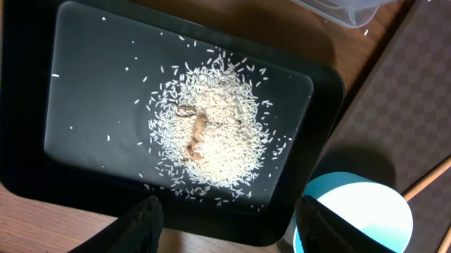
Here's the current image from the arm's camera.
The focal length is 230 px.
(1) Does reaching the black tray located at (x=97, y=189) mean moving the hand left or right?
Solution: Left
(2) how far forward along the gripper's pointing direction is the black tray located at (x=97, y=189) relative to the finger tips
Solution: About 11.4 cm
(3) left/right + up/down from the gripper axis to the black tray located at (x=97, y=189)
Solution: 13.5 cm to the left / 9.2 cm down
